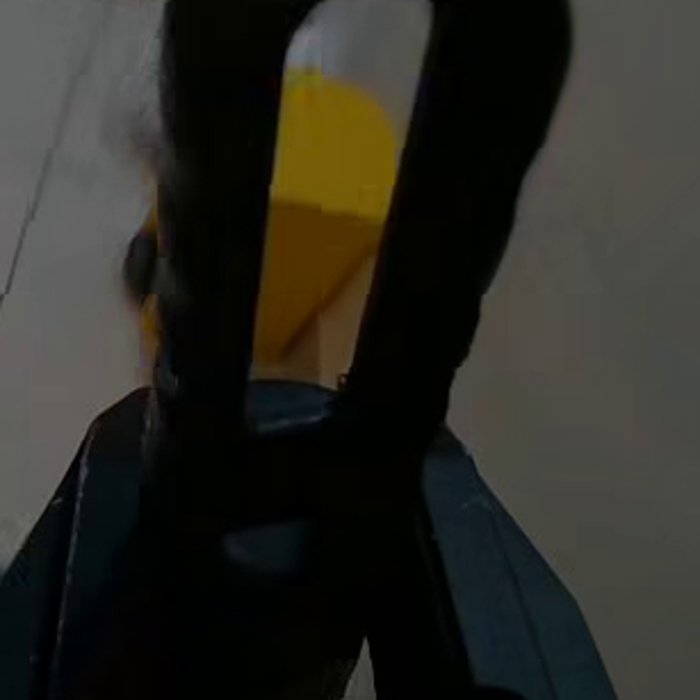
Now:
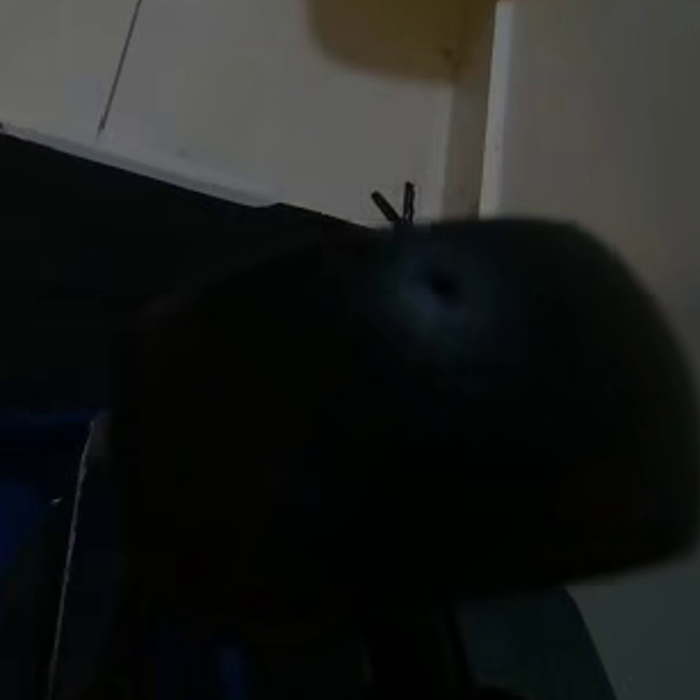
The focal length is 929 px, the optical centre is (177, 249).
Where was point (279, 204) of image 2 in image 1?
hidden
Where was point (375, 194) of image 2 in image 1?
hidden
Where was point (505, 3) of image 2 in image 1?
hidden
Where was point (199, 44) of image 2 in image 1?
[37, 424]
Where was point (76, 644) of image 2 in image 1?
on the gripper
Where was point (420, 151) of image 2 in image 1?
hidden
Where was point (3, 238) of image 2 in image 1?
out of view
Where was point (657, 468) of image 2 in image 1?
on the gripper
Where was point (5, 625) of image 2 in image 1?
on the gripper
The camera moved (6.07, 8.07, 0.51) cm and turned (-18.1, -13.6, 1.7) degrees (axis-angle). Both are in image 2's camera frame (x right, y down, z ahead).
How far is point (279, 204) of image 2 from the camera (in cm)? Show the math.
In image 1: hidden, so can't triangulate
Estimated depth ≈ 84.7 cm
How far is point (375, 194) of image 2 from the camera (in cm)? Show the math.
In image 1: hidden, so can't triangulate
Estimated depth ≈ 86.8 cm
